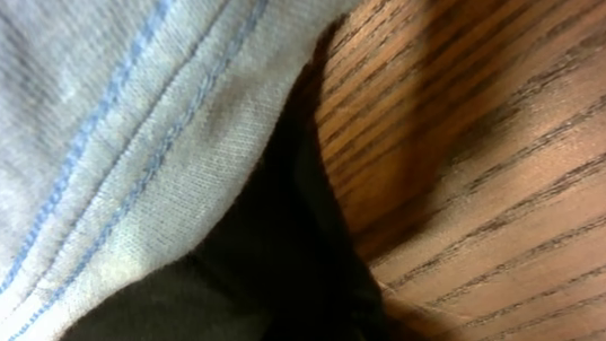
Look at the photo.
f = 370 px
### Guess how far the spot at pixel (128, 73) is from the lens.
approximately 69 millimetres

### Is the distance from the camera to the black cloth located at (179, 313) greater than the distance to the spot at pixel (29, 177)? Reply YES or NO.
YES

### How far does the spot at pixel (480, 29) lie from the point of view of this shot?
approximately 60 millimetres

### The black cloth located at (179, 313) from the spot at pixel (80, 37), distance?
approximately 78 millimetres

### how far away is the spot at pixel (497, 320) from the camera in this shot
approximately 91 millimetres

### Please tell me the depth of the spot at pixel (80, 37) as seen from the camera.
approximately 67 millimetres

